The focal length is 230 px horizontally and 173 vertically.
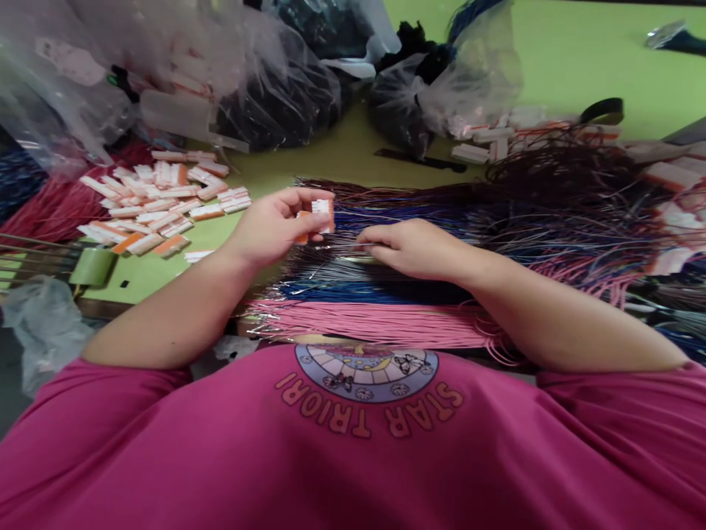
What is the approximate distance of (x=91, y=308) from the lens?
288 mm

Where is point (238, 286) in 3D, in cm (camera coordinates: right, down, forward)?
(-12.0, 2.9, 23.0)

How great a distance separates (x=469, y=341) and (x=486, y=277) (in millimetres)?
141

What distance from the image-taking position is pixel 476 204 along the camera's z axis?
13.55 inches

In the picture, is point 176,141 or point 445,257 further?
point 176,141

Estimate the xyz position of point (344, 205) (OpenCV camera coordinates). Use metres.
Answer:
(-0.014, -0.116, 0.340)

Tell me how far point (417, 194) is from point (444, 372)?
0.297m

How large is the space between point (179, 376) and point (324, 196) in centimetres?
29.9

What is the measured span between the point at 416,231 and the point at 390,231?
0.077 feet

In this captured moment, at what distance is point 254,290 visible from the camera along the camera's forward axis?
295 millimetres

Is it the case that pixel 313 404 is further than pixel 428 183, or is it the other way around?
pixel 428 183

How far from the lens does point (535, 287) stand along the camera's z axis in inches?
8.29

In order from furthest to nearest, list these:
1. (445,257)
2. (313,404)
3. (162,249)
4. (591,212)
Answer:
1. (162,249)
2. (591,212)
3. (445,257)
4. (313,404)

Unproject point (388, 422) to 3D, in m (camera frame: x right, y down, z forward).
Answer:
(0.025, 0.150, 0.168)

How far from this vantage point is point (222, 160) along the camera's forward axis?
1.166 feet

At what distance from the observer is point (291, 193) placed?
22.8 centimetres

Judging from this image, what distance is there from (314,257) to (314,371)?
6.99 inches

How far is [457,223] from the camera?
344 mm

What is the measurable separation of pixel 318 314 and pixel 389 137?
37.9cm

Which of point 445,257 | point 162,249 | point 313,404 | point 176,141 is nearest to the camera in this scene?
point 313,404

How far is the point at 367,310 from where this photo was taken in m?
0.295

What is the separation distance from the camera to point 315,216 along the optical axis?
0.228 m

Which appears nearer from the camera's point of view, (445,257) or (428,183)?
(445,257)
